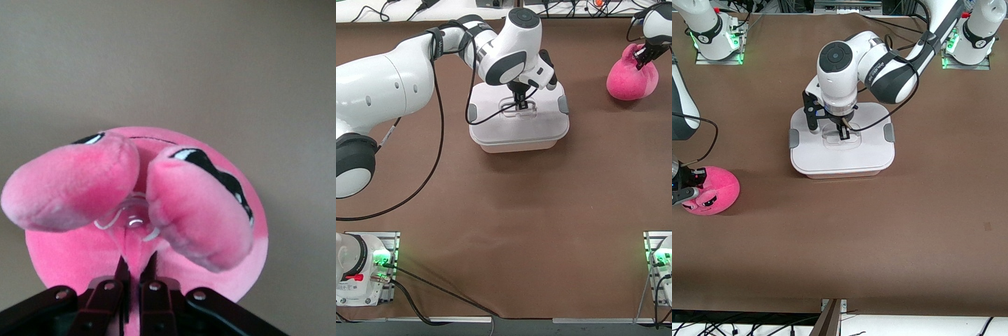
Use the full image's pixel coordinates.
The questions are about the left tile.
Estimate how far from the lens the snout near (132, 210) is. In cm, please. Round it. Number only.
15
What depth does the camera see the surface at (329, 268) at (cm)? Round it. Number only.
29
Which is closest to the camera between the surface at (159, 304) and the surface at (321, 184)?
surface at (159, 304)
is the surface at (129, 271) behind the surface at (32, 214) depth-wise
(Y/N)
Y.
What's the range from the camera to the surface at (304, 136) (cm)? Round it. Number only.
28
What's the range from the camera to the surface at (78, 65) (cm)? Round it. Number only.
27
Say how far the snout near (132, 210) is from the surface at (159, 304). In cm, please. Round it. Number only.
5
